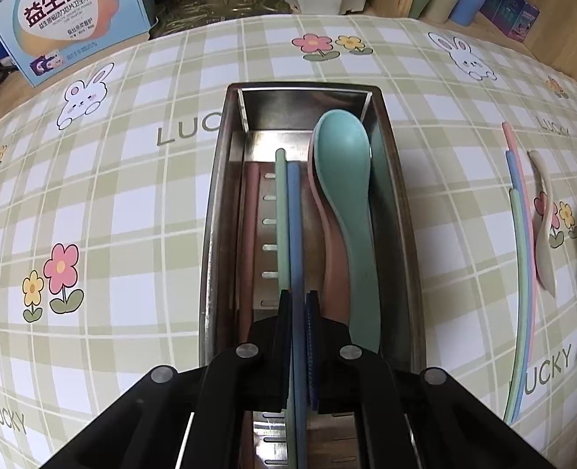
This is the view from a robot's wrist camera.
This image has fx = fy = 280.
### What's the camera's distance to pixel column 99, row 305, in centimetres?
That's 15 centimetres.

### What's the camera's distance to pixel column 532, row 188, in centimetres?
That's 18 centimetres.

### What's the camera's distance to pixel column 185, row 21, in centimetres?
That's 30 centimetres.

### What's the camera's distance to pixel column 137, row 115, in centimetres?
That's 20 centimetres.

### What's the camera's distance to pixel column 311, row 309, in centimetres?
That's 11 centimetres.

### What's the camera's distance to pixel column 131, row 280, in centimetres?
That's 15 centimetres.

